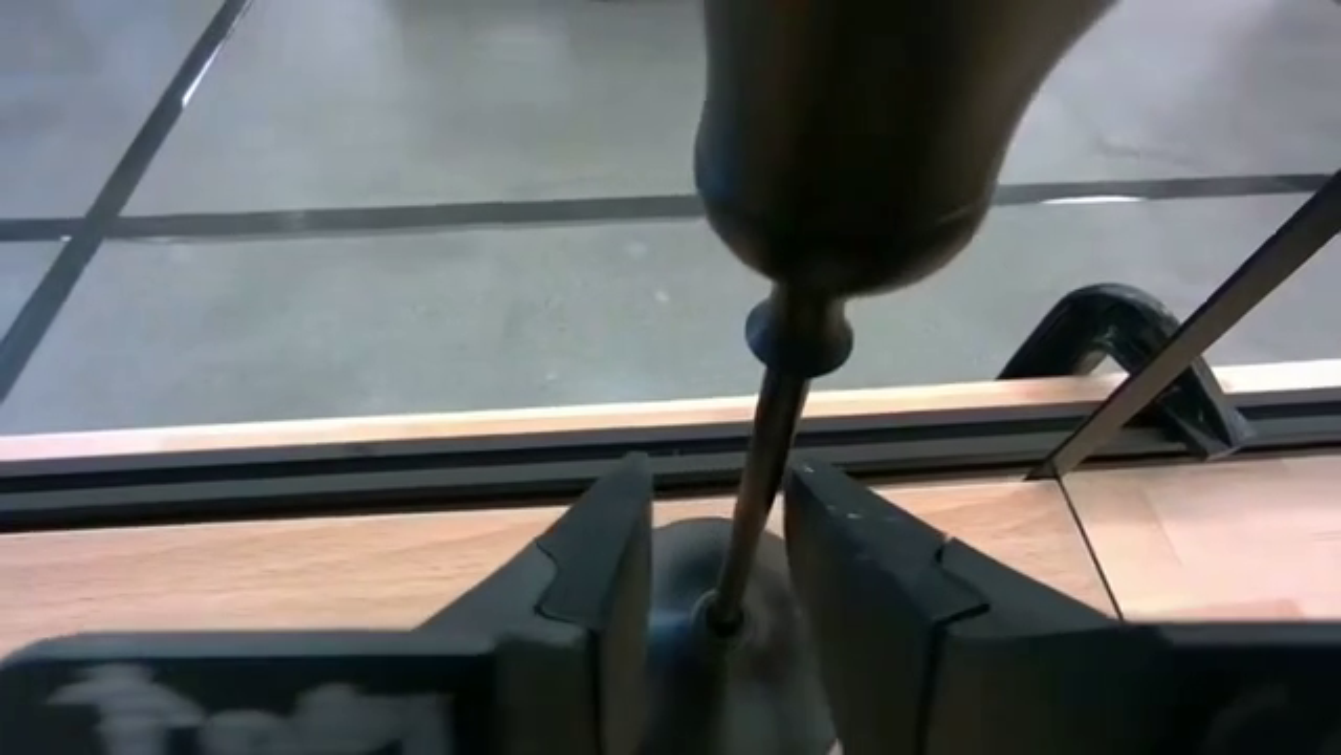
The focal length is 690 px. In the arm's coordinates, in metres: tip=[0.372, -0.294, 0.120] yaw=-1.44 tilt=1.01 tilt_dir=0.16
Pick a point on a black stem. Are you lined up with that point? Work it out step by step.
Black stem: at (757, 472)
Going straight down, the gripper lands at: (730, 493)
Gap right in the picture ≈ 0.004 m
Gap up in the picture ≈ -0.003 m
Picture right, in the arm's axes = (cos(yaw), sin(yaw)) = (cos(-1.44), sin(-1.44)) = (0.130, -0.991)
Picture up, in the arm's axes = (-sin(yaw), cos(yaw)) = (0.991, 0.130)
Move = gap right × picture right + gap up × picture up = 0.004 × (0.130, -0.991) + (-0.003) × (0.991, 0.130) = (-0.002, -0.004) m
Target = tip + move = (0.372, -0.294) + (-0.002, -0.004) = (0.370, -0.298) m
Length of the move = √((-0.002)² + (-0.004)²) = 0.004 m
Lined up (within 0.02 m)? 0.004 < 0.02, so yes
